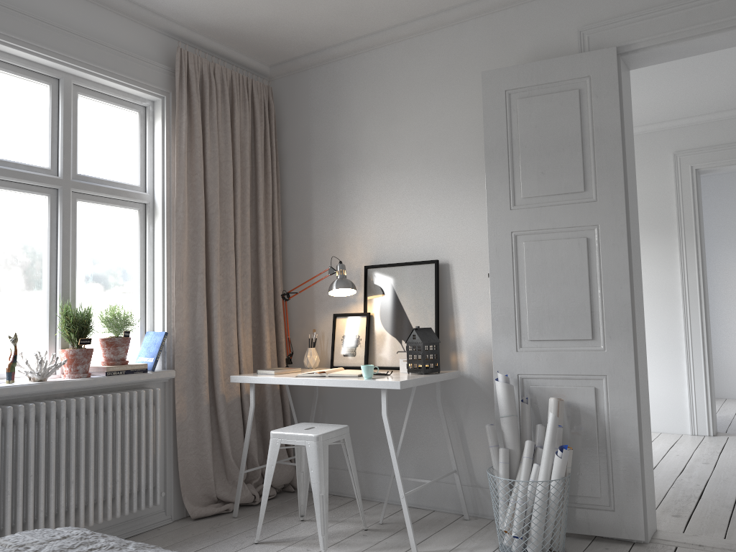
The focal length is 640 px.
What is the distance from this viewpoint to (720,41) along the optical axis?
2.98m

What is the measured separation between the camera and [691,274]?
18.4 feet

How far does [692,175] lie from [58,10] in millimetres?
5091

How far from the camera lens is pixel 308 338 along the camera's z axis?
4099mm

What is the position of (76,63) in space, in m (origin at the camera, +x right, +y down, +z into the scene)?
(-1.45, -1.04, 3.16)

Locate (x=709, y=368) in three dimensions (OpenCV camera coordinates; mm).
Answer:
(2958, 820, 5529)

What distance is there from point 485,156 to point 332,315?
1.39m

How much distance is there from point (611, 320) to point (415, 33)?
200 cm

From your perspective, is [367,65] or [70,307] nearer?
[70,307]

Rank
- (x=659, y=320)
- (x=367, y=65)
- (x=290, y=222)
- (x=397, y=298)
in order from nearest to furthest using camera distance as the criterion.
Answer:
(x=397, y=298)
(x=367, y=65)
(x=290, y=222)
(x=659, y=320)

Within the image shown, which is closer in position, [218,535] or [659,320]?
[218,535]

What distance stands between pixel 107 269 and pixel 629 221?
2.67m

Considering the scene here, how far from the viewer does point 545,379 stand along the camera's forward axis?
3135mm

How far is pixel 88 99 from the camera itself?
3360mm

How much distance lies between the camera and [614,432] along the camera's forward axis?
9.78 feet

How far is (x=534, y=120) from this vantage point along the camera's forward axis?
10.6ft

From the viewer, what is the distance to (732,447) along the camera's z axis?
16.4 ft

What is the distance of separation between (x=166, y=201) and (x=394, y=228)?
1.31 meters

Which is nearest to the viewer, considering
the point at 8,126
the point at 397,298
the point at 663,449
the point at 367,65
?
the point at 8,126

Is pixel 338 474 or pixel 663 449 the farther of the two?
pixel 663 449

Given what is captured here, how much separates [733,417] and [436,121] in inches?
191

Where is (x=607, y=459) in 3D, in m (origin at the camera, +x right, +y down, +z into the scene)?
(1.13, 0.87, 2.99)

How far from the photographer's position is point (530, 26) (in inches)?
133
